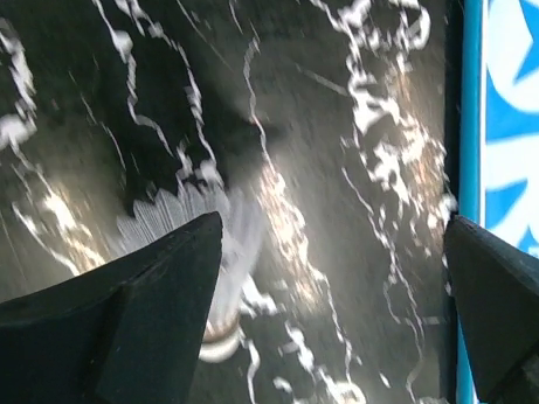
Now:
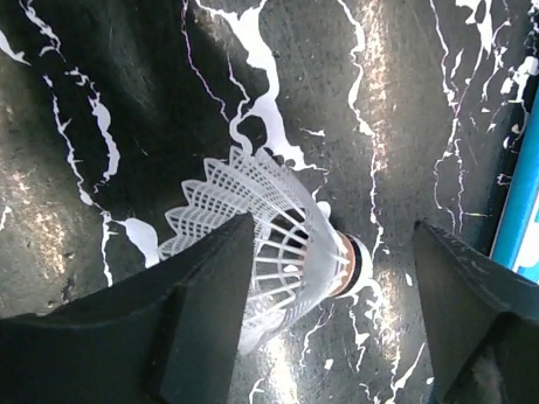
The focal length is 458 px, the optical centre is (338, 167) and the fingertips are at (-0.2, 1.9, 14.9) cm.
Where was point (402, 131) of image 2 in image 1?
[347, 273]
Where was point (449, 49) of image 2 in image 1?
[373, 209]
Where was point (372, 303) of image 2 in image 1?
[355, 401]
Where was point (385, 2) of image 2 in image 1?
[310, 193]
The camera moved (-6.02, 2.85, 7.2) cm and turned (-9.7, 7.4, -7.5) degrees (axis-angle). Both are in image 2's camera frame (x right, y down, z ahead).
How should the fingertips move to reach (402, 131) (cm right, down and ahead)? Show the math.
Match in image 1: (347, 273)
Lens distortion: small
Without the rotation = (347, 273) rotated by (9.7, -7.4, 7.5) degrees = (279, 191)
Shift in x = 279 - 402 = -123 px
Pixels from centre = 279 - 338 = -59 px
Depth = (focal length * move right - pixels from centre * move ahead) / shift = (458 * (-6.02) - (-59) * 7.2) / (-123) = (-2757.16 - (-424.8)) / (-123) = -2332.36 / (-123) = 19.0 cm
Right of the camera = (x - centre x) * depth / focal length = (402 - 338) * 19.0 / 458 = 2.7 cm
Down from the camera = (y - centre y) * depth / focal length = (131 - 167) * 19.0 / 458 = -1.5 cm
Offset = (right, down, depth) - fingertips = (2.7, -1.5, 19.0) - (-0.2, 1.9, 14.9) = (2.9, -3.4, 4.1) cm
Is that point where the fingertips would close? no
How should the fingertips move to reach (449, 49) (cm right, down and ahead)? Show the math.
Match in image 1: (373, 209)
Lens distortion: small
Without the rotation = (373, 209) rotated by (9.7, -7.4, 7.5) degrees = (313, 132)
Shift in x = 313 - 449 = -136 px
Pixels from centre = 313 - 338 = -25 px
Depth = (focal length * move right - pixels from centre * move ahead) / shift = (458 * (-6.02) - (-25) * 7.2) / (-136) = (-2757.16 - (-180)) / (-136) = -2577.16 / (-136) = 18.9 cm
Right of the camera = (x - centre x) * depth / focal length = (449 - 338) * 18.9 / 458 = 4.6 cm
Down from the camera = (y - centre y) * depth / focal length = (49 - 167) * 18.9 / 458 = -4.9 cm
Offset = (right, down, depth) - fingertips = (4.6, -4.9, 18.9) - (-0.2, 1.9, 14.9) = (4.8, -6.8, 4.0) cm
Is that point where the fingertips would close? no
